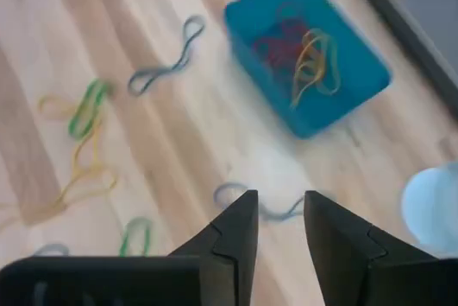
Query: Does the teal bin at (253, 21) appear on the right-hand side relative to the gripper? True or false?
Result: False
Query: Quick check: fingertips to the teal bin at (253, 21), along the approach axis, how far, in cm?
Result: 31.1
